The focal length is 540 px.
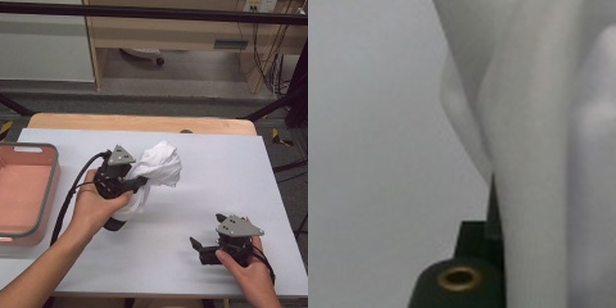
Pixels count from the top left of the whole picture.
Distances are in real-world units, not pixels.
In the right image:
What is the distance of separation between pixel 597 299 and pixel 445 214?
0.201m

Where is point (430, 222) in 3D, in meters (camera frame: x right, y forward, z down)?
(-0.014, 0.265, 0.033)

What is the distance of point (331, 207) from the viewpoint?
273 mm

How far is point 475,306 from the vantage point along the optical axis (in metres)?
0.072

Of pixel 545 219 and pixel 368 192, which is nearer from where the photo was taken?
pixel 545 219

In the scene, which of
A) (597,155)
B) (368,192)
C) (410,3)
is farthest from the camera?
(410,3)

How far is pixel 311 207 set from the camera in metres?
0.274

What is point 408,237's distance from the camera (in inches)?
10.28

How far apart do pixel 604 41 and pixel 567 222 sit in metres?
0.025

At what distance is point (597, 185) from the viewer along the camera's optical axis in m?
0.069

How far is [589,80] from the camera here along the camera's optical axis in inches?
2.81

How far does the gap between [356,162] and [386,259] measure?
60 millimetres

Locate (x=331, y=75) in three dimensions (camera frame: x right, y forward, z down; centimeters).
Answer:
(-7.6, 33.0, -4.6)

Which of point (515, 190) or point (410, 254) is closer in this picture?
point (515, 190)

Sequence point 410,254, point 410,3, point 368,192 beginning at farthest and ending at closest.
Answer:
point 410,3
point 368,192
point 410,254

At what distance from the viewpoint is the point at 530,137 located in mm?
70

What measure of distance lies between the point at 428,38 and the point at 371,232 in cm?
14.0

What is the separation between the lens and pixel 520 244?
0.070m

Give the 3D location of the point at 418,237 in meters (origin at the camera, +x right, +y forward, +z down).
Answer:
(-0.020, 0.261, 0.040)

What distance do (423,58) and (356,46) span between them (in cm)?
4.4

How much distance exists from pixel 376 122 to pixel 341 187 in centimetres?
4.4

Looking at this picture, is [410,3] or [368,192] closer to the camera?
[368,192]

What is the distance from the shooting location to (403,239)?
0.260 meters
